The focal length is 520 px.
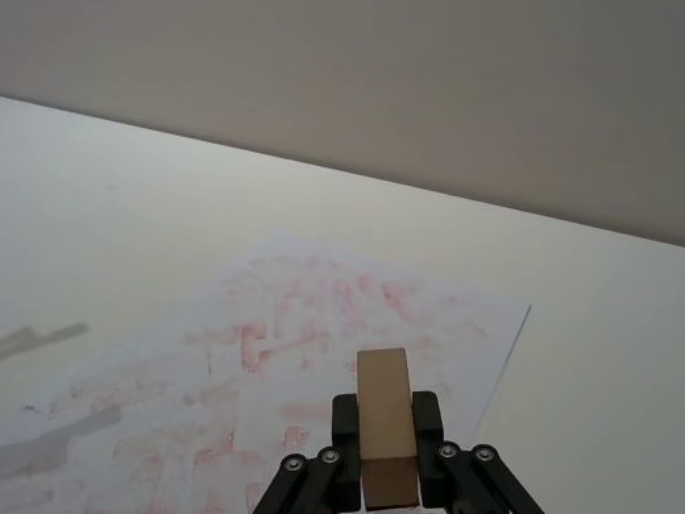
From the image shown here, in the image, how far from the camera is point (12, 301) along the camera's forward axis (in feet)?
1.159

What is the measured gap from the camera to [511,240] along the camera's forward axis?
1.339 feet

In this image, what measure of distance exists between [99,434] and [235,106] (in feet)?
1.278

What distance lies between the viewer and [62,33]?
0.631 meters

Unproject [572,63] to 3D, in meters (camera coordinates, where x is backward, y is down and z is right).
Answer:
(-0.380, -0.143, 0.171)

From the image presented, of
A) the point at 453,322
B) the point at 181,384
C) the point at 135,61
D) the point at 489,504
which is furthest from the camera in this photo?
the point at 135,61

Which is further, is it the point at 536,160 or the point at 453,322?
the point at 536,160

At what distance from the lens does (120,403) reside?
274mm

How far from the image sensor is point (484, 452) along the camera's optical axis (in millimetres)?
141

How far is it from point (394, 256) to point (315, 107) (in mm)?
198

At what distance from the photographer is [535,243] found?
0.403m

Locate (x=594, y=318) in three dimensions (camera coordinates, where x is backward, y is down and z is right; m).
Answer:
(-0.328, 0.040, 0.165)

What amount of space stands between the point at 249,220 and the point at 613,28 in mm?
309

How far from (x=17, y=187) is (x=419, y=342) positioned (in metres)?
0.418

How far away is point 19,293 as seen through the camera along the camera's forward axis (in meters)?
0.361

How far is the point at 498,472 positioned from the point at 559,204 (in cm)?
35.0

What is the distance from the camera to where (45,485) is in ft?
0.764

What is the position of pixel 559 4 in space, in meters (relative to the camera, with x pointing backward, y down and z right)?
(-0.366, -0.180, 0.154)

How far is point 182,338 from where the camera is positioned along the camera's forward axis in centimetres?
31.9

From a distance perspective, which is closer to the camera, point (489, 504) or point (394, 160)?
point (489, 504)

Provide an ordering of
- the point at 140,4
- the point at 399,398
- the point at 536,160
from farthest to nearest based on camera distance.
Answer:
the point at 140,4
the point at 536,160
the point at 399,398

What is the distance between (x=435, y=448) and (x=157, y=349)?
0.695ft

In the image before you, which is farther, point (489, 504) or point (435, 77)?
point (435, 77)
